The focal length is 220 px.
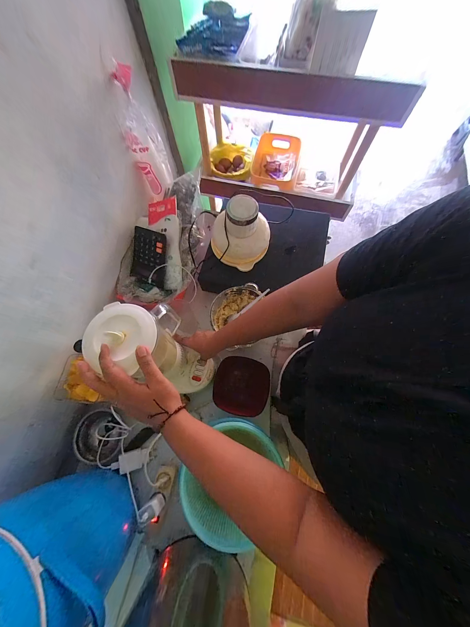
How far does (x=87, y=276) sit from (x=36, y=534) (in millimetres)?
515

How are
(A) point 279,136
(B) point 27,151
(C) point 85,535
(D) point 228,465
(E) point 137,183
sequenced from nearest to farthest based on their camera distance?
(D) point 228,465 → (B) point 27,151 → (C) point 85,535 → (E) point 137,183 → (A) point 279,136

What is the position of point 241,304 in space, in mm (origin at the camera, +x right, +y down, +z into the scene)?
(20, -28, 669)

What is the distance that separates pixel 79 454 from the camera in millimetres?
548

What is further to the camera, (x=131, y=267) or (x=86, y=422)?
(x=131, y=267)

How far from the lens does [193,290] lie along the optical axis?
2.149ft

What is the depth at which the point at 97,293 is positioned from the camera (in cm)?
58.4

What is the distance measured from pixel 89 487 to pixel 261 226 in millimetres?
793

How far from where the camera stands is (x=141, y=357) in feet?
1.07

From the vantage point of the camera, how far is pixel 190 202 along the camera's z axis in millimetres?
669

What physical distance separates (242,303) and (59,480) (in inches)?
23.85

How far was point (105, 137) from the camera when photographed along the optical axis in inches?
20.07

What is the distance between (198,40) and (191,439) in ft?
2.83

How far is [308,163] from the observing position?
2.964ft

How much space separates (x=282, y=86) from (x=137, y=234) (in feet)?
1.79

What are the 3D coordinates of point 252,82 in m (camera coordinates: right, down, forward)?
(0.047, -0.611, 0.574)

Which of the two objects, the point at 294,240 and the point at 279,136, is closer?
the point at 294,240

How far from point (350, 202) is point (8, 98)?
0.88m

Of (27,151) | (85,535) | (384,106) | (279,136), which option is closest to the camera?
(27,151)

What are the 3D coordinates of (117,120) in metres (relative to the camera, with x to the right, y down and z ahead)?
(-0.288, -0.473, 0.532)

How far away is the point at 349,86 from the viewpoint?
0.48m

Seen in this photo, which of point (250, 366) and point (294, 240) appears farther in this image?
point (294, 240)

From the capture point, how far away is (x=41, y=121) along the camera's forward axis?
0.37 metres
